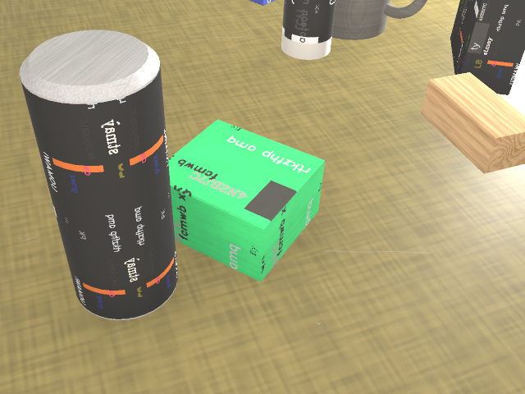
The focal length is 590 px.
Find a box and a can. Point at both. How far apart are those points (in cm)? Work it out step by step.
Box: pixel (242, 196), depth ≈ 31.2 cm
Can: pixel (106, 167), depth ≈ 23.2 cm
Offset in the image plane ≈ 5.2 cm
Depth offset = 31.2 − 23.2 = 8.0 cm
Total distance = √(offset in the image plane² + depth offset²) = √(5.2² + 8.0²) = 9.5 cm
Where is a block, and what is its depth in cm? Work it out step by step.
Position in the image: (476, 121)
Edge pixels: (454, 145), (500, 96)
Size in pixels = √((500 − 454)² + (145 − 96)²) = 67 px
True size ≈ 4.6 cm
Distance from the camera = focal length × true size ÷ size in pixels = 590 × 4.6 ÷ 67 = 40.5 cm
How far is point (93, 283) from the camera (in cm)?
27.9
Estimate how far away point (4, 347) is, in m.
0.285
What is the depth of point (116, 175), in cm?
23.6
